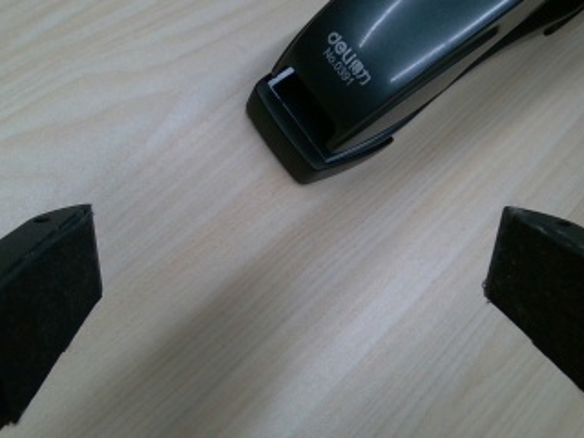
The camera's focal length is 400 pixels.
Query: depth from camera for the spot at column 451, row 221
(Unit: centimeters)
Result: 18.4 cm
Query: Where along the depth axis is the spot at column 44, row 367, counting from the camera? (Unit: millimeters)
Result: 68 mm
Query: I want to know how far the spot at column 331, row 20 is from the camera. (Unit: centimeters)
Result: 13.5 cm
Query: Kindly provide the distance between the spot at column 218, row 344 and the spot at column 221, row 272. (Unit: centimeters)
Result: 2.6 cm
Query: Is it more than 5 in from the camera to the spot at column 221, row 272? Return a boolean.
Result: true
